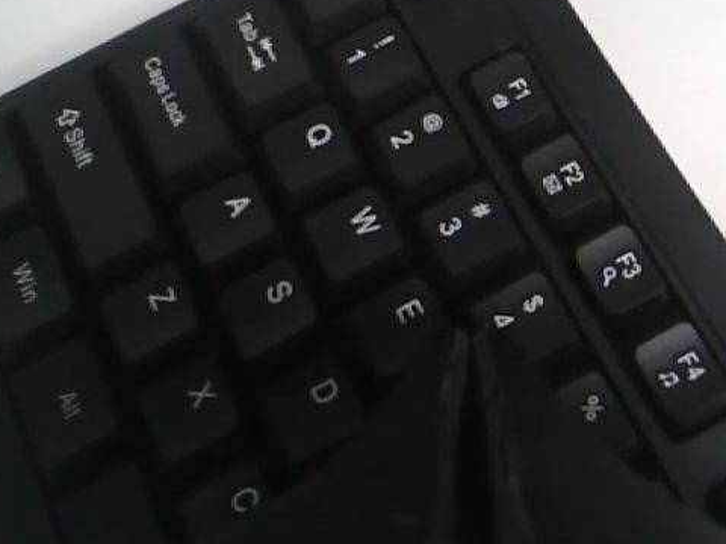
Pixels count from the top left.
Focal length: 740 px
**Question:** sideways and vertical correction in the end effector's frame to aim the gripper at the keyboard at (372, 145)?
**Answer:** Left by 1.7 cm, up by 3.7 cm.

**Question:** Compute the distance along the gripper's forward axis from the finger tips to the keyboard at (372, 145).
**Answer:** 3.2 cm.

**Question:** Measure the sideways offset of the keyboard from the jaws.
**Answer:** Left by 1.7 cm.

